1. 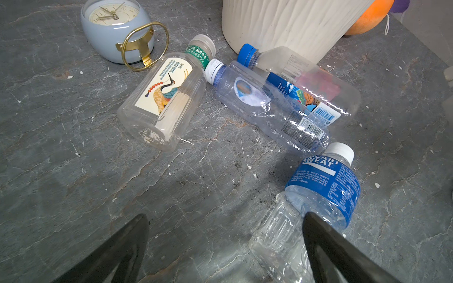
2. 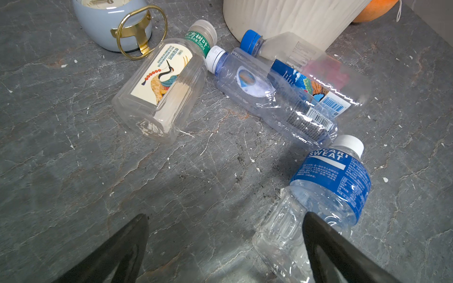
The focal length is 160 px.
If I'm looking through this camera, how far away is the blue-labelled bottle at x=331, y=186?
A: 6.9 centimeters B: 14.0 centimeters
B
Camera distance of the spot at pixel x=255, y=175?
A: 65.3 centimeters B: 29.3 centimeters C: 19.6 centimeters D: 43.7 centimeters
C
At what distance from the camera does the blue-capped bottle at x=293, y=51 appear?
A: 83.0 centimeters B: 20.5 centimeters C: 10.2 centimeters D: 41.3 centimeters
B
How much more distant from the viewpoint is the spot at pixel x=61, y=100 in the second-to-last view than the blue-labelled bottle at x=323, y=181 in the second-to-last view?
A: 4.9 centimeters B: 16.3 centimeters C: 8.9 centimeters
A
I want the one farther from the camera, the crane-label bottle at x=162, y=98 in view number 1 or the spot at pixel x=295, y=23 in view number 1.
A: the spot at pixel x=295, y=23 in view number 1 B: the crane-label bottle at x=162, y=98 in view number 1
A
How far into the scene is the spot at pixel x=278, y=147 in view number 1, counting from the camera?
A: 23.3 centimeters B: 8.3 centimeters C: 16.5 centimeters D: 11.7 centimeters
A
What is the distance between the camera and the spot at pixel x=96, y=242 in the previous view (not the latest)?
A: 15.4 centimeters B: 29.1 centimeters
A
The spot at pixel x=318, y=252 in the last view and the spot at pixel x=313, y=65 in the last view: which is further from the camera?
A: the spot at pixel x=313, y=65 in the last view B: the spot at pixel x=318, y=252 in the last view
A
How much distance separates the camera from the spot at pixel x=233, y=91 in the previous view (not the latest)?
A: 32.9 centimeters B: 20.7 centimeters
B
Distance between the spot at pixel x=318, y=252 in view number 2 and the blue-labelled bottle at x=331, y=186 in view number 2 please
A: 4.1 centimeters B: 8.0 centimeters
B
